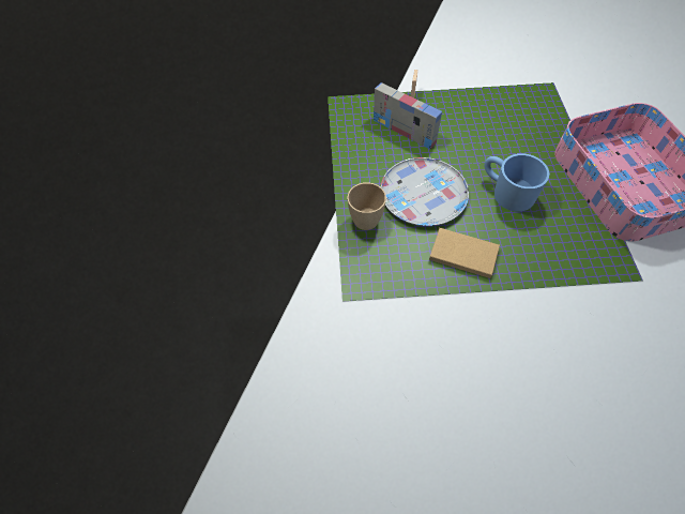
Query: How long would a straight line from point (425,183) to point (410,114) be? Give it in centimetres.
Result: 12.2
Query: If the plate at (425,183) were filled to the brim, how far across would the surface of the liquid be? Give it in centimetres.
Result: 13.8
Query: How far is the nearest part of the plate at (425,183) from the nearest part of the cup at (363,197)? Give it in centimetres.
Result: 1.4
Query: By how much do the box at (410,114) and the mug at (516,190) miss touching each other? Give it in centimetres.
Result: 9.9
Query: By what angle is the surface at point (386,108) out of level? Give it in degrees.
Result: 90
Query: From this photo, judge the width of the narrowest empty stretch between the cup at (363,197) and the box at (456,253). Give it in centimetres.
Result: 8.8
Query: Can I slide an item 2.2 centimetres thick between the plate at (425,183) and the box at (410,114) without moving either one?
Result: Yes
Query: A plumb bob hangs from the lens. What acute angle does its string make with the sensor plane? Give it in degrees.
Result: 58
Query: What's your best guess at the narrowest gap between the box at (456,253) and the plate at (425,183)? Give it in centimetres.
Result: 0.6
